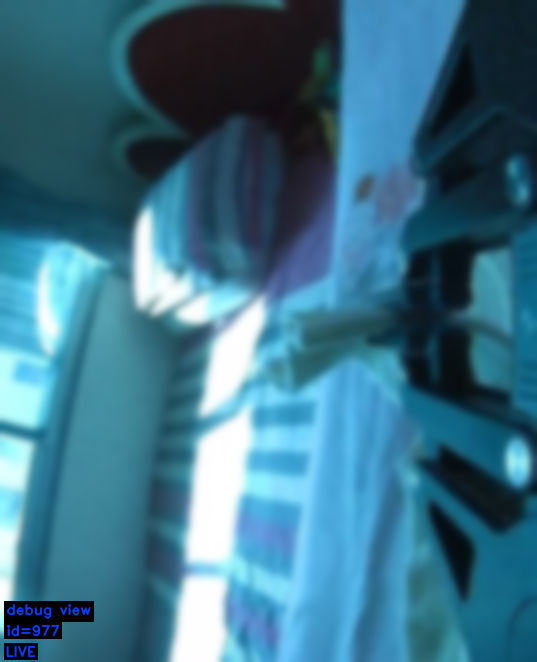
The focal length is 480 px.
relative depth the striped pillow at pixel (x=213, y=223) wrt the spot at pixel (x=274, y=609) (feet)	1.3
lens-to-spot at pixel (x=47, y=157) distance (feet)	5.5
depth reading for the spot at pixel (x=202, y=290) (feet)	4.4
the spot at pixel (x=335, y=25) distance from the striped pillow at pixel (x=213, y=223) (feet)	2.1
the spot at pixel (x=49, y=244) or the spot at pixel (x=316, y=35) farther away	spot at pixel (x=49, y=244)
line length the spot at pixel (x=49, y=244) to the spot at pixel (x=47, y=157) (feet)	1.2
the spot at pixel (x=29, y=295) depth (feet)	5.4
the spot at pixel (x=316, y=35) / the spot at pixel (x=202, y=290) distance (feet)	2.6
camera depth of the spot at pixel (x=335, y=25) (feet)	3.6
